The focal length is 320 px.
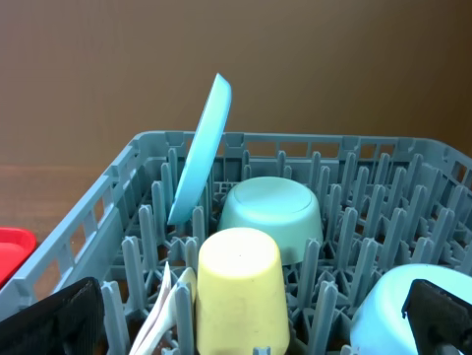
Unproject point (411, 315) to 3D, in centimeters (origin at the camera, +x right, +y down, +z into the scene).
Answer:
(5.2, 4.1, 9.0)

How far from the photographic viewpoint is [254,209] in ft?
1.034

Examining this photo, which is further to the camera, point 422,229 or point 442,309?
point 422,229

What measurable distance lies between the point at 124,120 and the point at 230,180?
0.772ft

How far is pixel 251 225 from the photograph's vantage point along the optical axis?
1.006 feet

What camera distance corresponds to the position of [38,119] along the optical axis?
0.593 m

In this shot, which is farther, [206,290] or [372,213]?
[372,213]

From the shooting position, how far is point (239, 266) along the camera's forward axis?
0.693 ft

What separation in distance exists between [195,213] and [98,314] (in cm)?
22.3

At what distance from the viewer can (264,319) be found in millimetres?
214

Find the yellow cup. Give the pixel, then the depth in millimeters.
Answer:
[242,286], 205 millimeters

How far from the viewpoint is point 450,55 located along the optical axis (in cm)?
55.7

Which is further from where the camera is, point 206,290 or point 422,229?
point 422,229

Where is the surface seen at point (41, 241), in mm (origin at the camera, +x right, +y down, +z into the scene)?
(-247, 81, 421)

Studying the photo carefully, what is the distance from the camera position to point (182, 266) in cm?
36.6

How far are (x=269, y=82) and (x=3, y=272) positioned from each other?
1.535 ft

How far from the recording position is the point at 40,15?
52.1 centimetres

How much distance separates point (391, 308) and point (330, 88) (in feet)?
1.484
